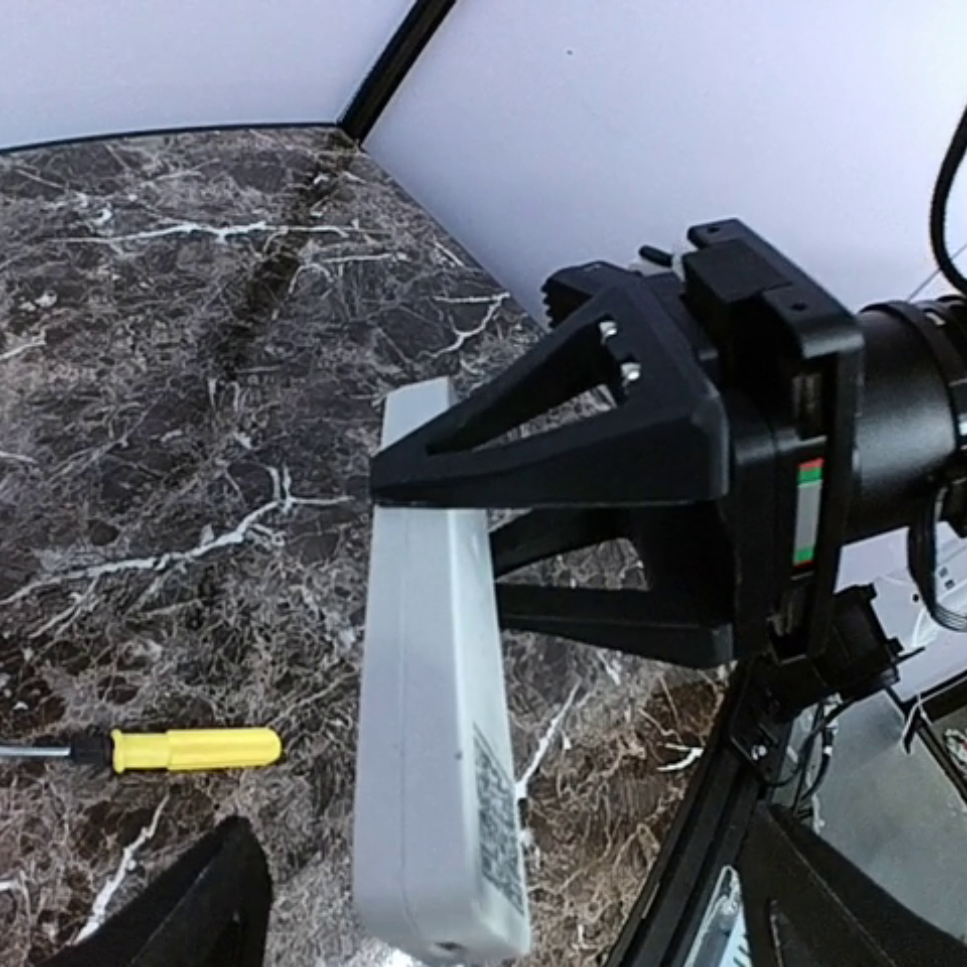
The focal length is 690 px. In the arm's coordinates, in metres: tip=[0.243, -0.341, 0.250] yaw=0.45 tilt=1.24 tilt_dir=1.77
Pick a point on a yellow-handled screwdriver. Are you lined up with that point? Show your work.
Yellow-handled screwdriver: pixel (182, 750)
Where the gripper would land if lowered straight down: (499, 855)
Error right in the image ~ -0.018 m
Error up in the image ~ 0.075 m
Image right, in the arm's axes = (cos(yaw), sin(yaw)) = (cos(0.45), sin(0.45)) = (0.900, 0.435)
Image up, in the arm's axes = (-sin(yaw), cos(yaw)) = (-0.435, 0.900)
Move = error right * image right + error up * image up = -0.018 * (0.900, 0.435) + 0.075 * (-0.435, 0.900) = (-0.049, 0.060) m
Target = tip + move = (0.243, -0.341) + (-0.049, 0.060) = (0.194, -0.281) m
Length of the move = sqrt((-0.049)**2 + 0.060**2) = 0.077 m
Lined up (within 0.02 m)? 0.077 >= 0.02, so no
